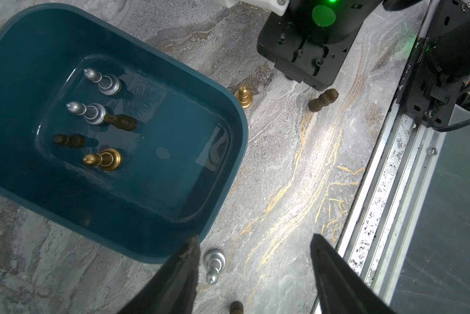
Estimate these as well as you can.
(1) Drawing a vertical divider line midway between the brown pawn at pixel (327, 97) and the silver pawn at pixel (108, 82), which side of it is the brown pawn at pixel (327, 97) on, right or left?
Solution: right
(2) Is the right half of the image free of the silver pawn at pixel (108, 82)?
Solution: yes
